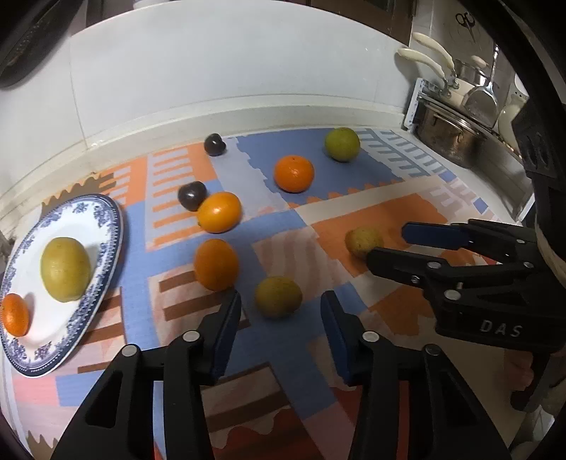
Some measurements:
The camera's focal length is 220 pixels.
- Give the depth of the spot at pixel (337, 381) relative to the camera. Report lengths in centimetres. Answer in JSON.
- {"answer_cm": 10.5}
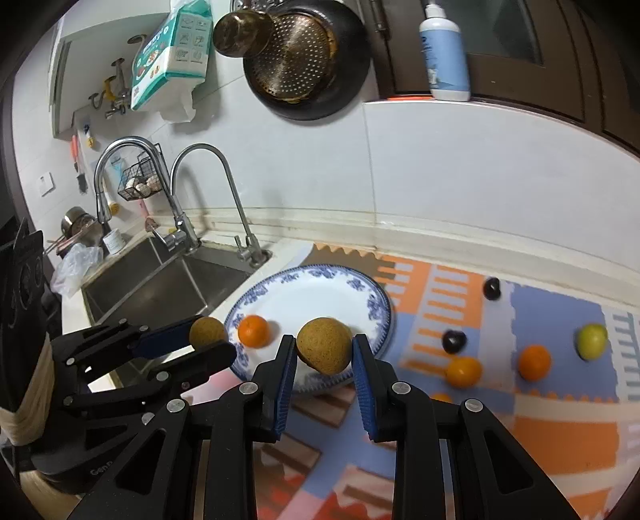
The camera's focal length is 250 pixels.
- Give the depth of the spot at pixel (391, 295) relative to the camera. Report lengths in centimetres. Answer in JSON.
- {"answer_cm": 32.5}
